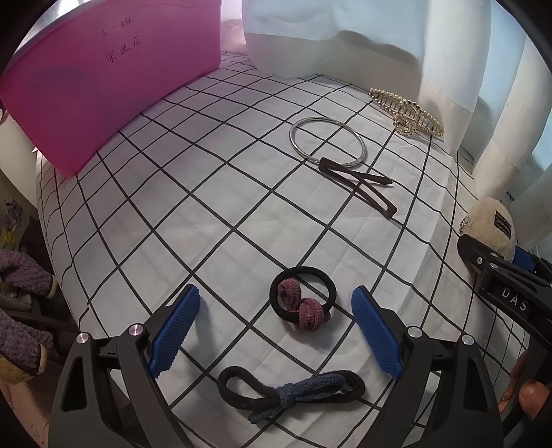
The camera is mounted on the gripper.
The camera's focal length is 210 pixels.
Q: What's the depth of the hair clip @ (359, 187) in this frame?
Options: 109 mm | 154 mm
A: 154 mm
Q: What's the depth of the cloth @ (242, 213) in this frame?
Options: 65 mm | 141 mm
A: 141 mm
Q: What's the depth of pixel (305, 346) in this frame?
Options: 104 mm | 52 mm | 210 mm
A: 104 mm
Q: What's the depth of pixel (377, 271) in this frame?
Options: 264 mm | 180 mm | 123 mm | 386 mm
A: 123 mm
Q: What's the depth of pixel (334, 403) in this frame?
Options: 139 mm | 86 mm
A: 86 mm
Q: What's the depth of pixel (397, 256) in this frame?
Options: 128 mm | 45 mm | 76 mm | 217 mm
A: 128 mm
